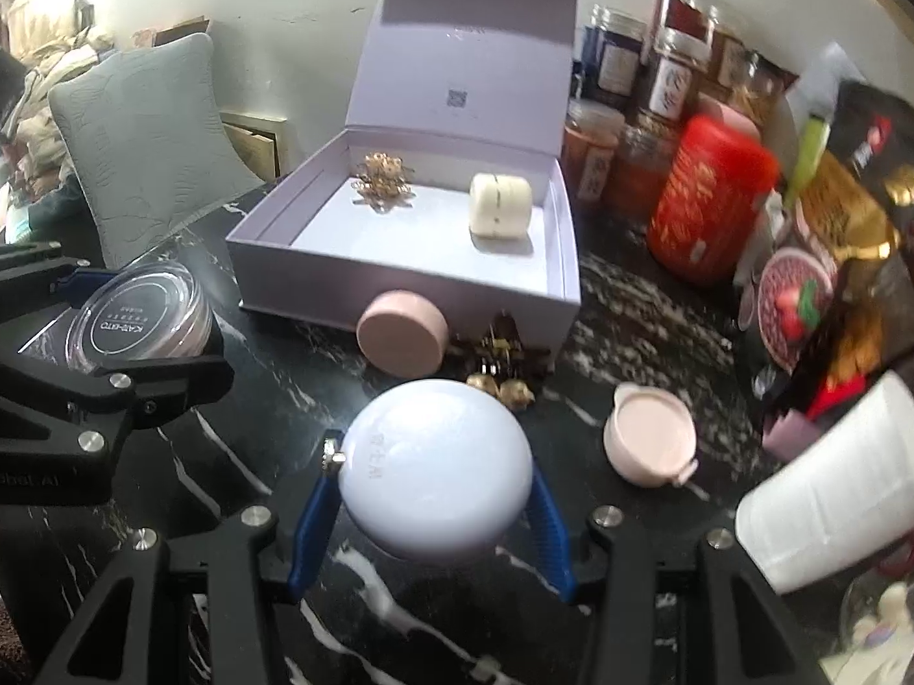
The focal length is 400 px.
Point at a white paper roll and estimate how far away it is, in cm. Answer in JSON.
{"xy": [499, 200], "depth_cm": 30.3}
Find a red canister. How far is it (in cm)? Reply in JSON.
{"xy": [723, 174], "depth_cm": 25.1}
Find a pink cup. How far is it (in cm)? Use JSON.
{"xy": [647, 434], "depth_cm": 19.9}
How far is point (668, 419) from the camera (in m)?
0.21
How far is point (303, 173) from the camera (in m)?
0.31
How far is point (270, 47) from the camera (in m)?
0.71
